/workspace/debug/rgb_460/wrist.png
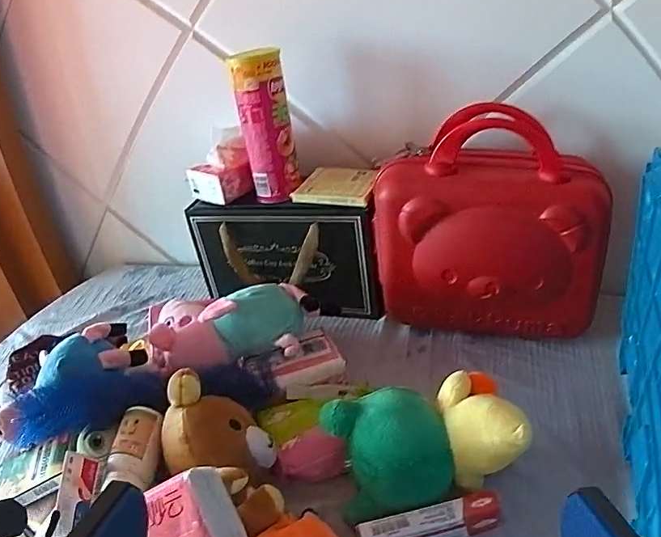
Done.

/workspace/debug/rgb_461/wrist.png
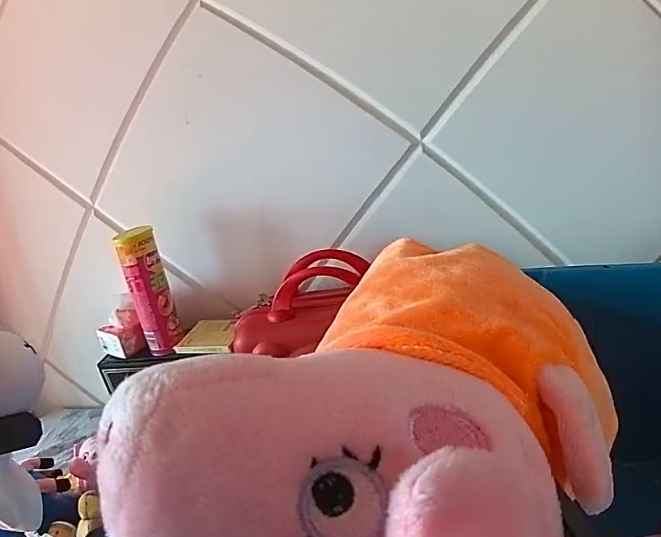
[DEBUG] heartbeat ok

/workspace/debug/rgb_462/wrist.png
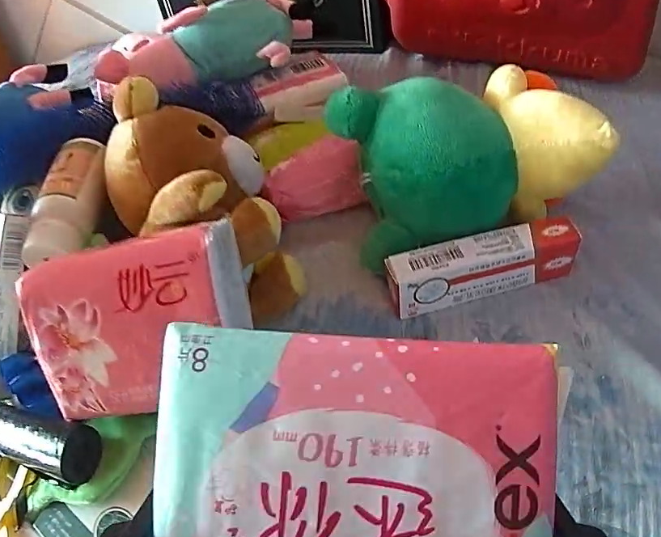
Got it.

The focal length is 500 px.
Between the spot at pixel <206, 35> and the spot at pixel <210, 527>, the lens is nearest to the spot at pixel <210, 527>.
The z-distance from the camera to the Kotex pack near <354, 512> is 7.9 centimeters.
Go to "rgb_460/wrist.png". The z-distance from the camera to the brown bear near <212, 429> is 43.9 centimeters.
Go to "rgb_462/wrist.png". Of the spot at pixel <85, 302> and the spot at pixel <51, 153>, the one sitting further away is the spot at pixel <51, 153>.
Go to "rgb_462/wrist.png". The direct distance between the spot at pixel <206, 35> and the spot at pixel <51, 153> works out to 17.0 centimeters.
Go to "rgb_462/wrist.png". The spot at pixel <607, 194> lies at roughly 38.3 centimeters from the camera.
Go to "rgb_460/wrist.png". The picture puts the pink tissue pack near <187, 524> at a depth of 32.6 centimeters.
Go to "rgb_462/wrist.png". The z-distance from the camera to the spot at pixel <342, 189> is 38.3 centimeters.
